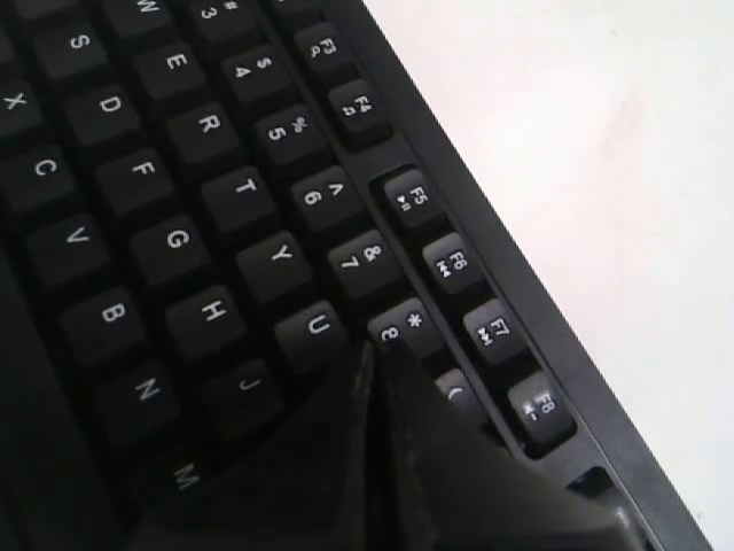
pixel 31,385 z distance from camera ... 4.6 inches
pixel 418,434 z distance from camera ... 3.1 inches
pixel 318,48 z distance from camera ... 5.9 inches
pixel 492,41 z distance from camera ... 7.5 inches
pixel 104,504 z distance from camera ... 4.5 inches
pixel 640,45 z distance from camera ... 8.0 inches
